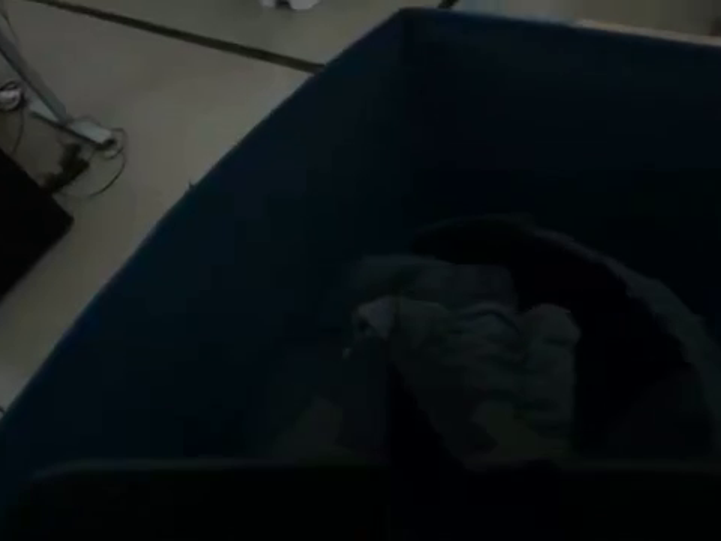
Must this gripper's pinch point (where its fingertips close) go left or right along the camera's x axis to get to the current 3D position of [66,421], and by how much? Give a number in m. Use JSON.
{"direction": "left", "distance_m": 0.143}

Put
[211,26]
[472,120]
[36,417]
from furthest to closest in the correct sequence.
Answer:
[211,26] → [472,120] → [36,417]

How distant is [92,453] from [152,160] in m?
2.054

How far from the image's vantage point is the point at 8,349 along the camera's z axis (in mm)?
1623

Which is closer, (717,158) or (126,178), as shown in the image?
(717,158)

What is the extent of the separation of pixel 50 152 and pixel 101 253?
810 millimetres

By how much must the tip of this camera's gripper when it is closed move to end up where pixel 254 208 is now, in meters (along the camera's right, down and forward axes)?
(-0.069, -0.057, 0.174)

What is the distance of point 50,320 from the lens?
5.450ft

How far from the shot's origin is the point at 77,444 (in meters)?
0.224

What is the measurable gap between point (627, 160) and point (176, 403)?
1.008 feet

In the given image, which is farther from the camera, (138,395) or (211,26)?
(211,26)

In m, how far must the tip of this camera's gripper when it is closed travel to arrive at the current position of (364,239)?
0.261

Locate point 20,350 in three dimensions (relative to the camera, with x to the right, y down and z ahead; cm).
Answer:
(-116.2, 27.5, 160.9)

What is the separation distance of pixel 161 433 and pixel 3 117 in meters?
2.968

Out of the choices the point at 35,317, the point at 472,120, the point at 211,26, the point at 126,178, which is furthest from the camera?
the point at 211,26

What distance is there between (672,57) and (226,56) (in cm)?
247.1

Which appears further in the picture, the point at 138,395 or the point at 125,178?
the point at 125,178

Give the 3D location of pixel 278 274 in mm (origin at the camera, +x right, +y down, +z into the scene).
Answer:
(-53, 3, 311)

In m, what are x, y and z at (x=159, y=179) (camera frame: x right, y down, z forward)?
(-0.825, -0.373, 1.974)

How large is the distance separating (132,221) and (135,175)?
0.276 m

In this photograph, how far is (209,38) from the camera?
8.168 feet

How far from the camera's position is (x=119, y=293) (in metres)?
0.229

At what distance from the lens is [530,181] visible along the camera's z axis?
35.8cm

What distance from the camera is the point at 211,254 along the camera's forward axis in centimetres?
26.7

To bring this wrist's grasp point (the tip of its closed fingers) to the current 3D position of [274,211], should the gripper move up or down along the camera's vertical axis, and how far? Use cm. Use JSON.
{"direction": "up", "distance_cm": 5.6}

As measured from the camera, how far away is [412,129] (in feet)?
1.215

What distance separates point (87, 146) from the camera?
7.259ft
